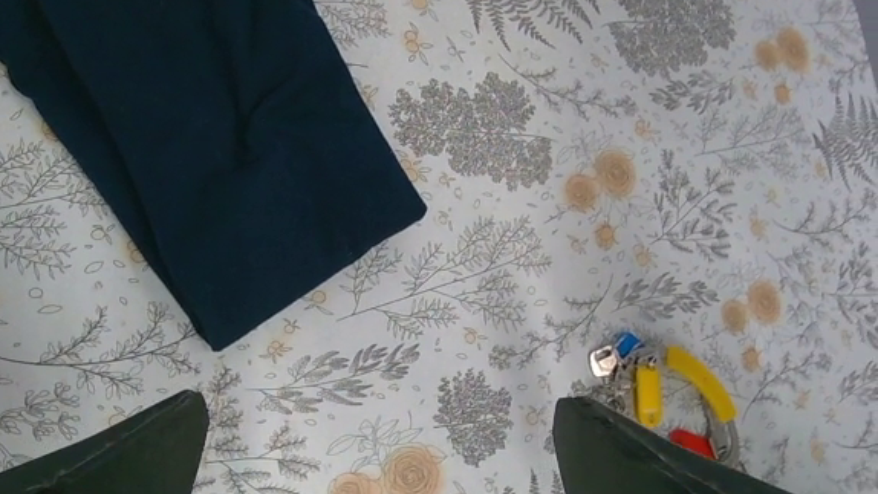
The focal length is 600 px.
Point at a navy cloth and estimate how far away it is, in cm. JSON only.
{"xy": [190, 80], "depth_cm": 32.6}
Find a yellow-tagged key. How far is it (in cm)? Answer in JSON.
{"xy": [649, 375], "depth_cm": 43.9}
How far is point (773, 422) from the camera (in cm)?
49.8
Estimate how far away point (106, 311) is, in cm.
32.5
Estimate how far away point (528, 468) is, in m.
0.408
